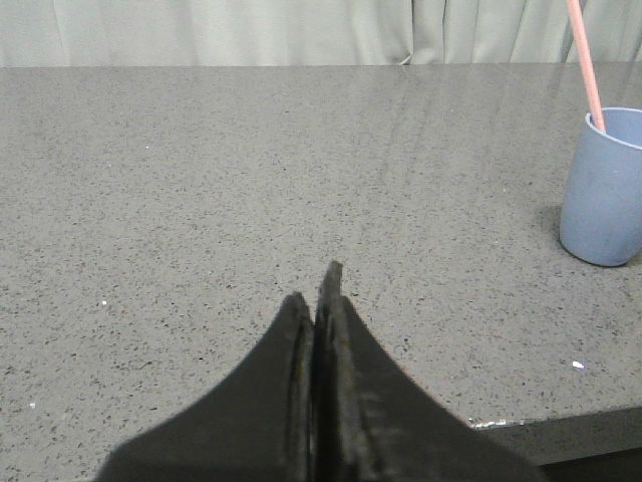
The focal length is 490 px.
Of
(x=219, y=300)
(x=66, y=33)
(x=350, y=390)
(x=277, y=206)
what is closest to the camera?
(x=350, y=390)

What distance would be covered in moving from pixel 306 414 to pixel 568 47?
94.4 centimetres

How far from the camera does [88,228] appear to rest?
15.93 inches

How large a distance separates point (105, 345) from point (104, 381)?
1.07 inches

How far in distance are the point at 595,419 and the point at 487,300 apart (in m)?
0.097

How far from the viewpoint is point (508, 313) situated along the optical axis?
341 mm

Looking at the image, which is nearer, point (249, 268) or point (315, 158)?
point (249, 268)

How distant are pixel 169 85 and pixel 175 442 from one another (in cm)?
69.2

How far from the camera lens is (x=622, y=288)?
368 millimetres

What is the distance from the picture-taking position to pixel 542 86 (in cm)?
74.6

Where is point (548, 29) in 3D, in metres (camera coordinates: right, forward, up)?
(0.379, 0.831, 0.316)

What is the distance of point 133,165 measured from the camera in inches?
19.47

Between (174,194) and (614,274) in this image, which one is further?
(174,194)

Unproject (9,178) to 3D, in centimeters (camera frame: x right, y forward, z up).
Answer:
(-29.3, 46.5, 3.8)

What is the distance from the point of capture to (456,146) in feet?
1.850

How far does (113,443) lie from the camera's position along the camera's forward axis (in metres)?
0.254

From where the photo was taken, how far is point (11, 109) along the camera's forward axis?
59.4 cm

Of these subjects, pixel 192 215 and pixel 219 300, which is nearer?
pixel 219 300

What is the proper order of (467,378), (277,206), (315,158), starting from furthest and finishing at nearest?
(315,158), (277,206), (467,378)

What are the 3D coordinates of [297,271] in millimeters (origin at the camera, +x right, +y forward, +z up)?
(-18, 370, -40)

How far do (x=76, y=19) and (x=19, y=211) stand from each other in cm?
39.8

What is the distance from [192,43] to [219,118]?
21.4cm

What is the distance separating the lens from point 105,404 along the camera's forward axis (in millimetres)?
272
